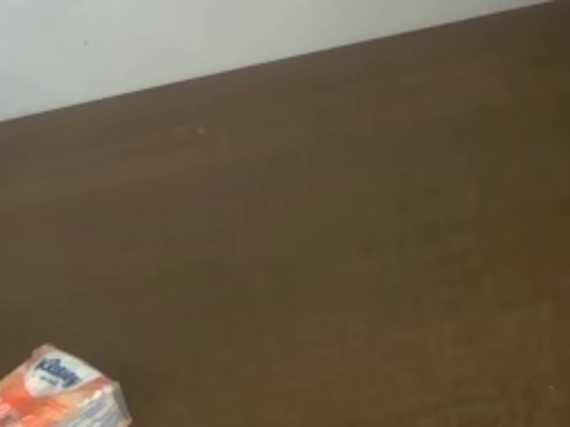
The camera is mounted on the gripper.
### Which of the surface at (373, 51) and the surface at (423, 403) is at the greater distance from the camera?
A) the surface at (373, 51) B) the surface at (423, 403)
A) the surface at (373, 51)

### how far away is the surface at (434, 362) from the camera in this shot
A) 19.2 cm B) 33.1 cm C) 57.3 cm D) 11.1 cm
B) 33.1 cm

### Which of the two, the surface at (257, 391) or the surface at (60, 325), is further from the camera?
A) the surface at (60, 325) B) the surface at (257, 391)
A) the surface at (60, 325)

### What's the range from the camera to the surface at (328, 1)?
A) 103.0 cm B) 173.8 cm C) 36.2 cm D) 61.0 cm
D) 61.0 cm

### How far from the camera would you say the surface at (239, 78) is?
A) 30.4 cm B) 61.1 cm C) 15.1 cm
B) 61.1 cm

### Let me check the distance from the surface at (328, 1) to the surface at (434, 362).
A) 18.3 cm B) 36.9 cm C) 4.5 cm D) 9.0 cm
B) 36.9 cm

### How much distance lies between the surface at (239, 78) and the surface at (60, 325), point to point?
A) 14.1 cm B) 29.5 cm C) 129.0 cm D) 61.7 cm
B) 29.5 cm

